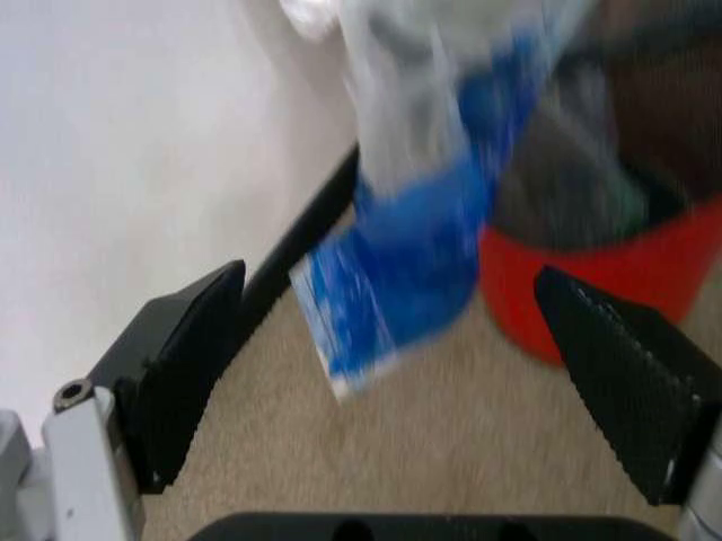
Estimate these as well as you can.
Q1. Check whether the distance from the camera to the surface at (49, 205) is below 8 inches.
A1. no

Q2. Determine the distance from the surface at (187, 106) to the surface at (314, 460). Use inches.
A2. 12.1 inches

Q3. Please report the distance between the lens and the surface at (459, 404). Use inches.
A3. 14.1 inches

